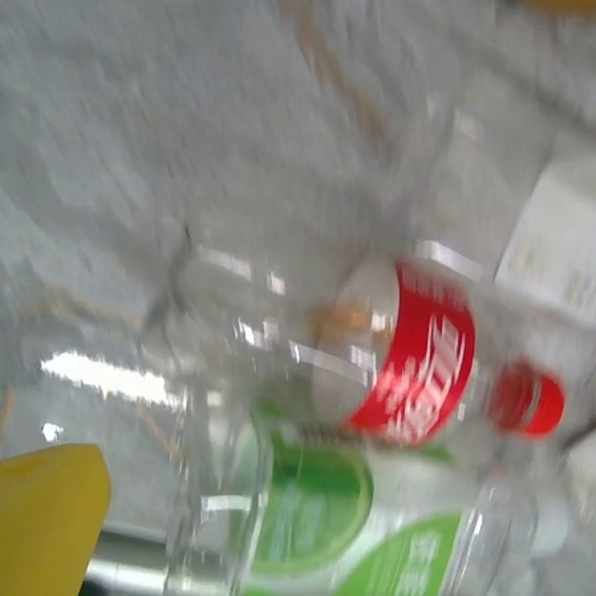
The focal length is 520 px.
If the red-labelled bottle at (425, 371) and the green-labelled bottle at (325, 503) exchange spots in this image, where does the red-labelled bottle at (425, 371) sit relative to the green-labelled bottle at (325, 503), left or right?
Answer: left
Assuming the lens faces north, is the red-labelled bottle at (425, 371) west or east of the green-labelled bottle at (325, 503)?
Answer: east
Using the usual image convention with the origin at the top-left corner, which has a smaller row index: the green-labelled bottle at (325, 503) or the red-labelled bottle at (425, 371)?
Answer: the red-labelled bottle
